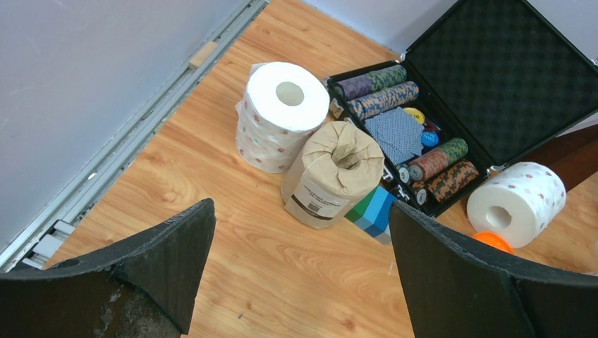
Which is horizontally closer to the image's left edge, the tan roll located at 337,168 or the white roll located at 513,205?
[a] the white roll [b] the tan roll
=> b
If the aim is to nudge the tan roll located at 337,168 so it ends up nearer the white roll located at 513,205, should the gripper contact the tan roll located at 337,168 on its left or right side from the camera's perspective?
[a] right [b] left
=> b
